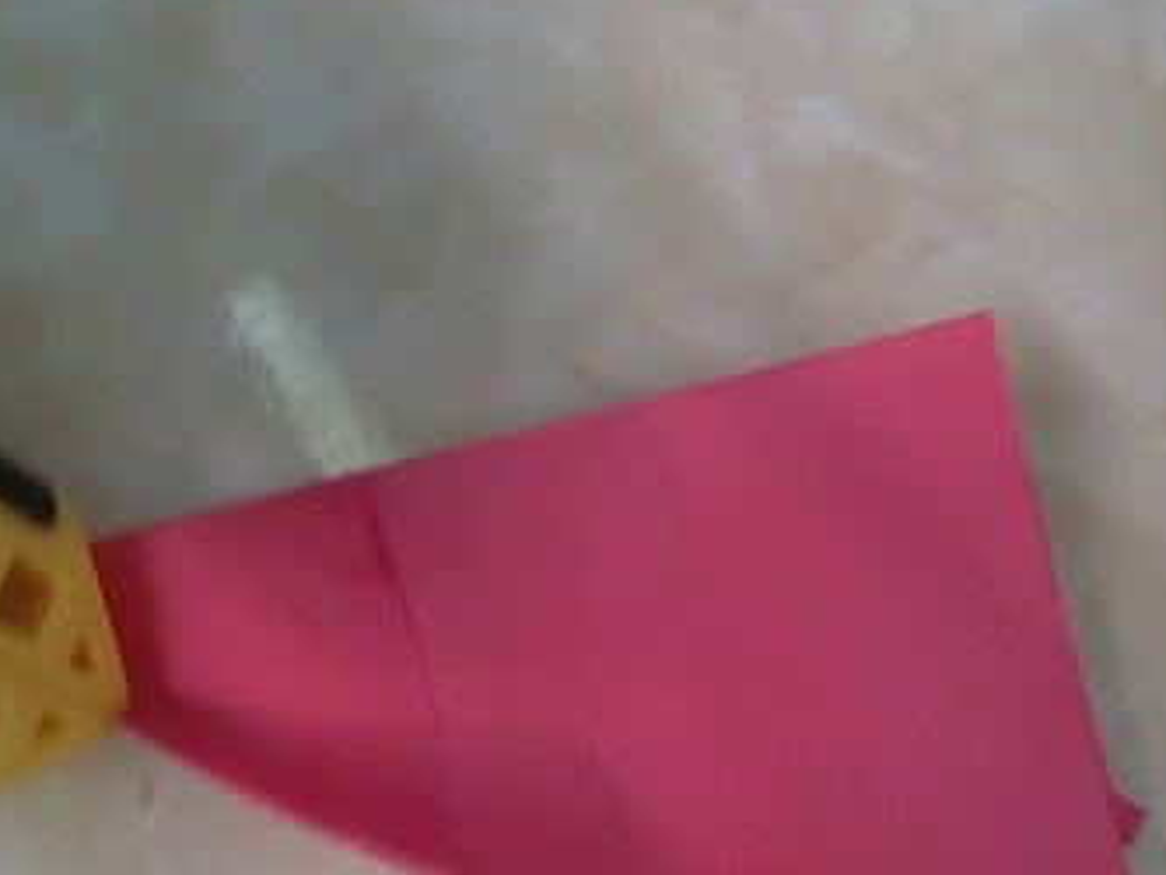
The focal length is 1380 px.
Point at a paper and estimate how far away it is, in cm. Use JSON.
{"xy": [695, 673], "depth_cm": 21.8}
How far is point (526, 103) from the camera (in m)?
0.25
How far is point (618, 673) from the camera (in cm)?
21.8
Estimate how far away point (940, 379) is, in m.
0.22
